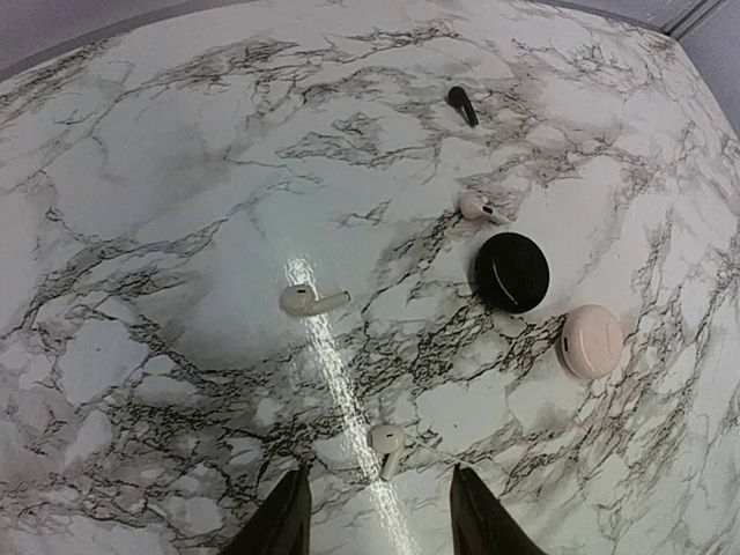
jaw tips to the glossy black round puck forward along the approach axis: 14 centimetres.
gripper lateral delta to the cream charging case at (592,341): Right by 13 centimetres.
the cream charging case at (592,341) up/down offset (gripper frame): Down by 4 centimetres.
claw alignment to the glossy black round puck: Right by 8 centimetres / up by 0 centimetres.
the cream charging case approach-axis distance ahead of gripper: 12 centimetres.
